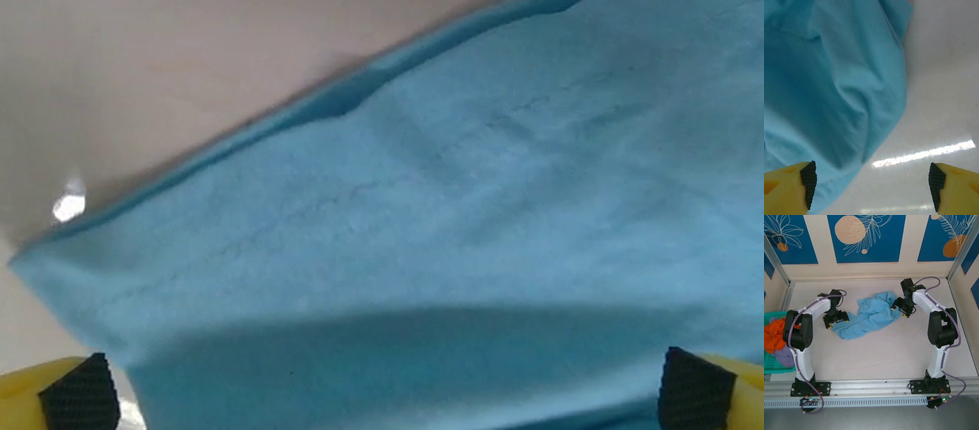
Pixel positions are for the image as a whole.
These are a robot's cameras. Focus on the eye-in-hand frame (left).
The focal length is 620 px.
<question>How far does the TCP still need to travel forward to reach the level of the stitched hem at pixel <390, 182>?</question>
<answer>2.6 cm</answer>
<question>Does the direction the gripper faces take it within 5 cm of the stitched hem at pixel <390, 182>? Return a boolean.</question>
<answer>true</answer>
